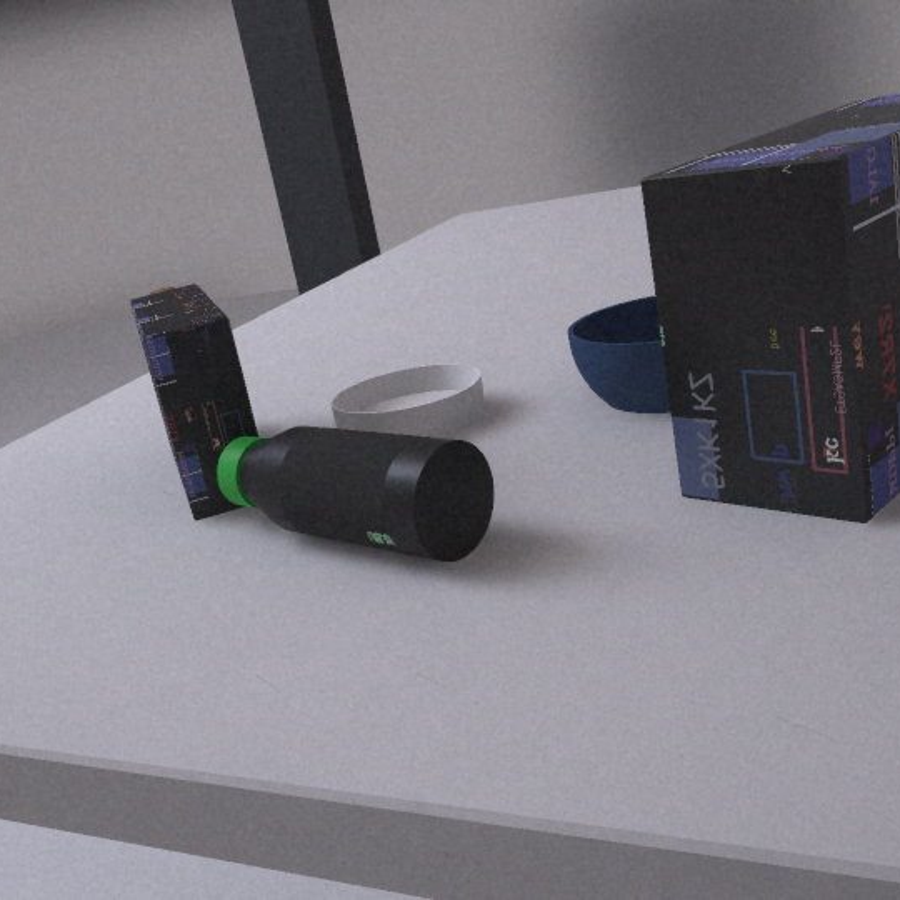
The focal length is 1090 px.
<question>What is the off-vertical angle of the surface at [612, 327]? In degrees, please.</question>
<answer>7°</answer>
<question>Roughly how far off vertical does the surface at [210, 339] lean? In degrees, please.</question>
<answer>0°</answer>
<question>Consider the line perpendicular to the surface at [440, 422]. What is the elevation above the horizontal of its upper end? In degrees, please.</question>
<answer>4°</answer>
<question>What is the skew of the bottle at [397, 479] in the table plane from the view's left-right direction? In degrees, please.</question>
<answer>40°</answer>
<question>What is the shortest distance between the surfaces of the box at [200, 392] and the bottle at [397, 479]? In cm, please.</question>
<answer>0.9 cm</answer>
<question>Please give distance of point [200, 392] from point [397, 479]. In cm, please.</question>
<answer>13.2 cm</answer>
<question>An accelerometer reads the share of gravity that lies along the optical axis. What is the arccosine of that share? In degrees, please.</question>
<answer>71°</answer>
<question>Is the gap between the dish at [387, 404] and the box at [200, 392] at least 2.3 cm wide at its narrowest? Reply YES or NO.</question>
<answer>YES</answer>
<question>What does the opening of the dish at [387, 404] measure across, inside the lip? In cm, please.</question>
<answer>7.6 cm</answer>
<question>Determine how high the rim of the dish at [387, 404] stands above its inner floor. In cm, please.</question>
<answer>1.4 cm</answer>
